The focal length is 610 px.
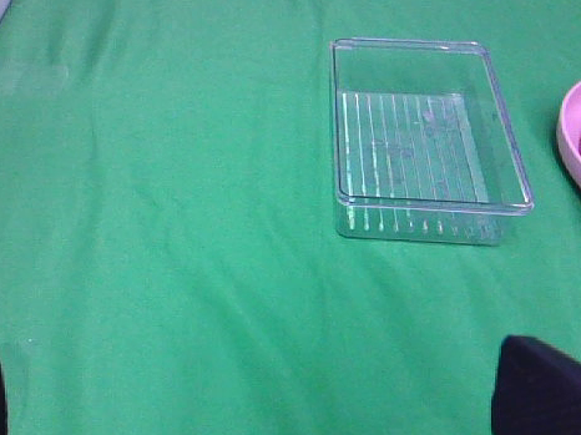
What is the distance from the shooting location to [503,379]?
0.121 metres

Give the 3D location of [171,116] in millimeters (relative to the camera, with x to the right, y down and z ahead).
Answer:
(-105, -89, 536)

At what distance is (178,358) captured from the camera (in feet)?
1.275

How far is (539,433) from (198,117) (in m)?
0.463

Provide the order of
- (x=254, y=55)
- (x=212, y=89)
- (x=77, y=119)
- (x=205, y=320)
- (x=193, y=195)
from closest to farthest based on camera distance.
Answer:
(x=205, y=320), (x=193, y=195), (x=77, y=119), (x=212, y=89), (x=254, y=55)

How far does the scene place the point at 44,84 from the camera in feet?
1.817

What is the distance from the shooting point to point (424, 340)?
412 mm

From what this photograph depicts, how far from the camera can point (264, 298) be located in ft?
1.386

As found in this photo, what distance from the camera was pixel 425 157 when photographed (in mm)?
524

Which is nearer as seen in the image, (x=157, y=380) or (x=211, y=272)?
(x=157, y=380)

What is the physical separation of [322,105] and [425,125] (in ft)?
0.303

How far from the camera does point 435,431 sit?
37.3cm

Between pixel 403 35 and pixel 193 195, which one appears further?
pixel 403 35

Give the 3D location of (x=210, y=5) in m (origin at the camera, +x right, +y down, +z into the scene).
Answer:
(-0.086, -0.225, 0.653)

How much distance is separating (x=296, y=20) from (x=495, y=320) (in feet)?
1.231

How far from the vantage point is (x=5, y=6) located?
0.626 meters

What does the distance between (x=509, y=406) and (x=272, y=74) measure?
19.65 inches

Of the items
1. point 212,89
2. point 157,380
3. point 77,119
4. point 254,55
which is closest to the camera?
point 157,380

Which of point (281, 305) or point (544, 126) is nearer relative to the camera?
point (281, 305)

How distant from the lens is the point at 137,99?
1.799 ft

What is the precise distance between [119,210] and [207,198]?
0.068m

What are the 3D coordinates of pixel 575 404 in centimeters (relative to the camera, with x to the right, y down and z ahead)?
(4.4, 2.9, 9.9)

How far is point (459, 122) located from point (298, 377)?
0.287 metres
